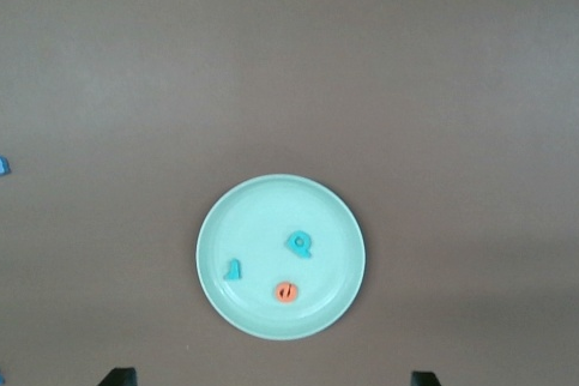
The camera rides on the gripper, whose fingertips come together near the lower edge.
[request] How far is the plate at (279, 243) from my fingertips? Reply in plain English.
[reply] Roughly 0.399 m.
